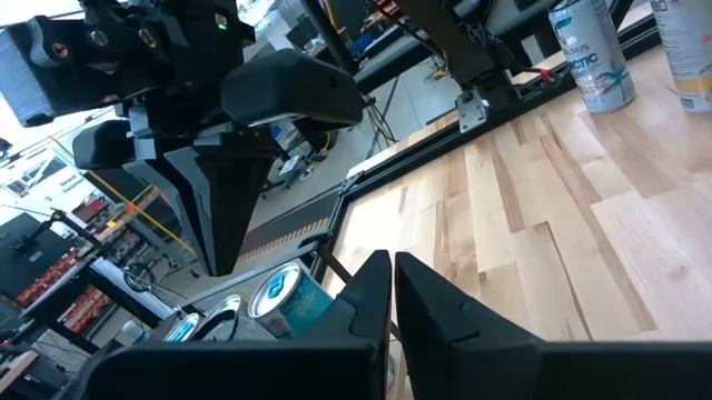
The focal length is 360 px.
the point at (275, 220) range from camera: 385 cm
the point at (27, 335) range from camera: 253 cm
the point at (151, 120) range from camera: 19 cm
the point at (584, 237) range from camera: 36 cm
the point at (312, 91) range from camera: 15 cm
